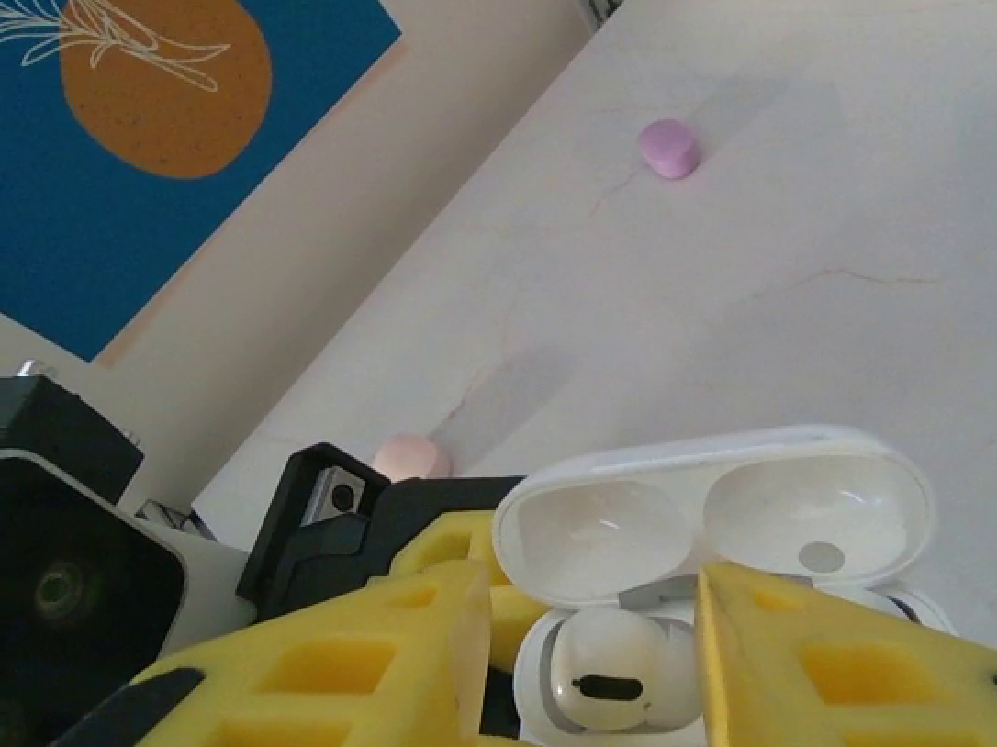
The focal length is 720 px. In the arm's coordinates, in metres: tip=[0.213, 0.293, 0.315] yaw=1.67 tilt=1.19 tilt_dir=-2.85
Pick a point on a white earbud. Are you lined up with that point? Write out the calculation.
White earbud: pixel (612, 668)
Spot straight below the gripper: (612, 609)
Gap right in the picture ~ -0.001 m
Gap up in the picture ~ -0.008 m
Picture right, in the arm's axes = (cos(yaw), sin(yaw)) = (cos(1.67), sin(1.67)) = (-0.099, 0.995)
Picture up, in the arm's axes = (-sin(yaw), cos(yaw)) = (-0.995, -0.099)
Move = gap right * picture right + gap up * picture up = -0.001 * (-0.099, 0.995) + (-0.008) * (-0.995, -0.099) = (0.008, 0.000) m
New position = tip + move = (0.213, 0.293) + (0.008, 0.000) = (0.221, 0.293) m
Distance to move = sqrt(0.008**2 + 0.000**2) = 0.008 m
Lined up (within 0.02 m)? 0.008 < 0.02, so yes
